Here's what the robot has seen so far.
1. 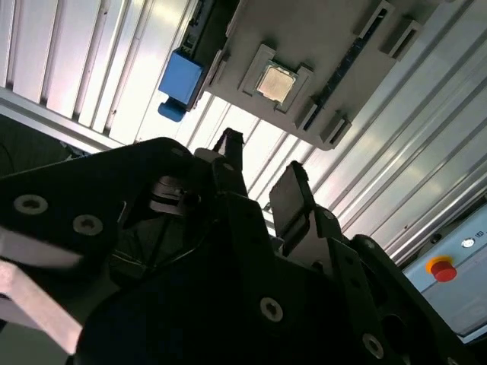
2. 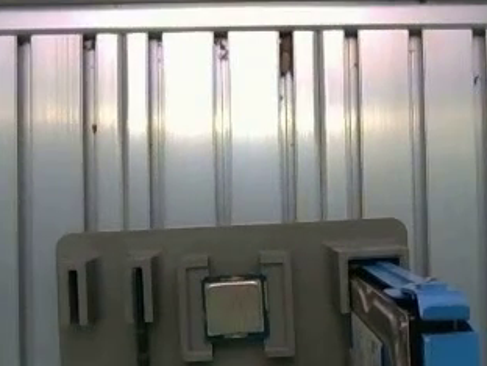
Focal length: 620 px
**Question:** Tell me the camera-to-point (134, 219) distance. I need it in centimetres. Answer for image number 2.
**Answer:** Approx. 37.5 centimetres

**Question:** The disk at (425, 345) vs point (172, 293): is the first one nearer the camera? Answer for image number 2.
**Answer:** Yes

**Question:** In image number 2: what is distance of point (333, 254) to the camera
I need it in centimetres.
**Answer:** Approx. 34.6 centimetres

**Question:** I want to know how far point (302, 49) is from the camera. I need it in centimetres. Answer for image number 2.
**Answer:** Approx. 37.7 centimetres

